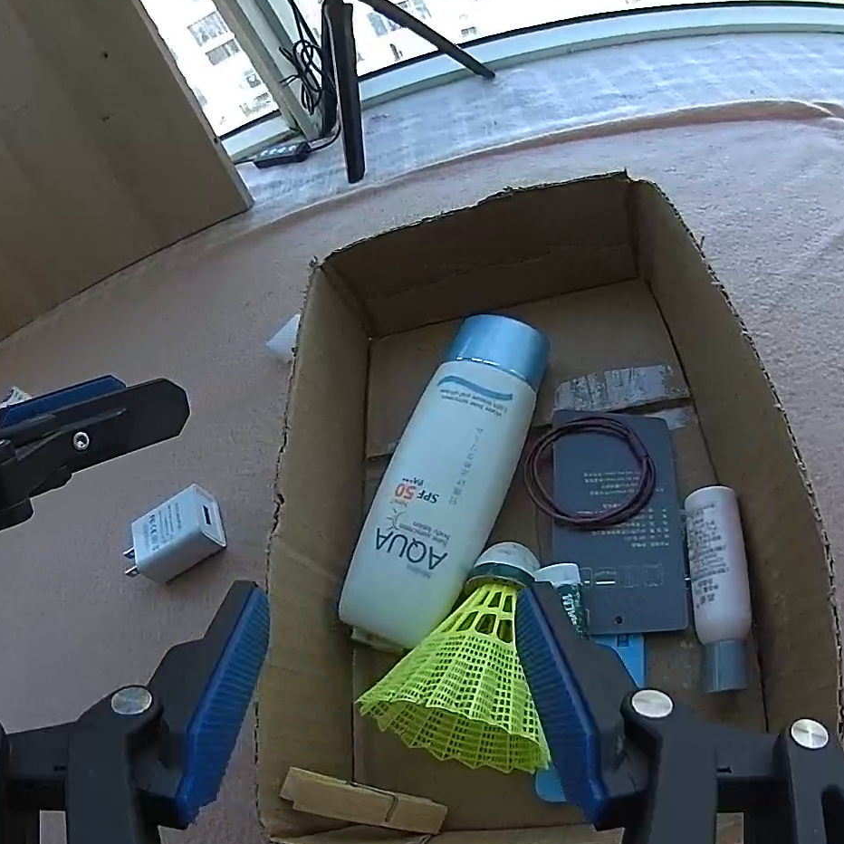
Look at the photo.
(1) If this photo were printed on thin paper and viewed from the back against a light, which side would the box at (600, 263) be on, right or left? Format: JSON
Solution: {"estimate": "left"}
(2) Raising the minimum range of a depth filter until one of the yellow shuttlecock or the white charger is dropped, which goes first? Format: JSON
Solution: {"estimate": "the yellow shuttlecock"}
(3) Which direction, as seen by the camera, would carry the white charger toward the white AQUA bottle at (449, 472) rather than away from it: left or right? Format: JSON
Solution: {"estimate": "right"}
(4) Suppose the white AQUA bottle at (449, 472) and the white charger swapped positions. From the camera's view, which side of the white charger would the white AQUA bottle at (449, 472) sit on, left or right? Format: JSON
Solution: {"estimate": "left"}
